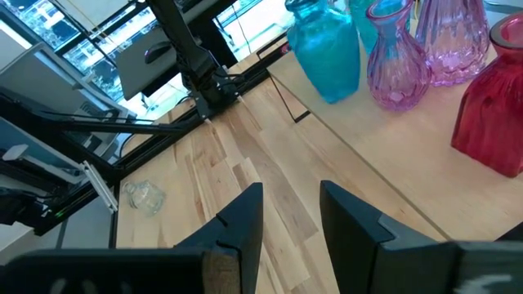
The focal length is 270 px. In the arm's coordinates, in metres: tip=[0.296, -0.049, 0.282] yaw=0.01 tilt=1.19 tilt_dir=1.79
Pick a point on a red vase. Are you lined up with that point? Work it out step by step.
Red vase: at (487, 137)
Where the gripper would land if lowered vertically: below the picture
Error right in the picture: about 0.119 m
Error up in the picture: about 0.083 m
Picture right, in the arm's axes = (cos(yaw), sin(yaw)) = (cos(0.01), sin(0.01)) = (1.000, 0.010)
Picture up, in the arm's axes = (-sin(yaw), cos(yaw)) = (-0.010, 1.000)
Move = error right * picture right + error up * picture up = 0.119 * (1.000, 0.010) + 0.083 * (-0.010, 1.000) = (0.118, 0.084) m
New position = tip + move = (0.296, -0.049) + (0.118, 0.084) = (0.414, 0.035) m
Distance to move = sqrt(0.118^2 + 0.084^2) = 0.145 m
Lined up (within 0.02 m)? 0.145 >= 0.02, so no
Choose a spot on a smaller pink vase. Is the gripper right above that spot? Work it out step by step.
Smaller pink vase: at (398, 69)
Where the gripper would land if lowered vertically: below the picture
Error right in the picture: about 0.085 m
Error up in the picture: about 0.167 m
Picture right, in the arm's axes = (cos(yaw), sin(yaw)) = (cos(0.01), sin(0.01)) = (1.000, 0.010)
Picture up, in the arm's axes = (-sin(yaw), cos(yaw)) = (-0.010, 1.000)
Move = error right * picture right + error up * picture up = 0.085 * (1.000, 0.010) + 0.167 * (-0.010, 1.000) = (0.083, 0.168) m
New position = tip + move = (0.296, -0.049) + (0.083, 0.168) = (0.379, 0.119) m
Distance to move = sqrt(0.083^2 + 0.168^2) = 0.187 m
Lined up (within 0.02 m)? 0.187 >= 0.02, so no
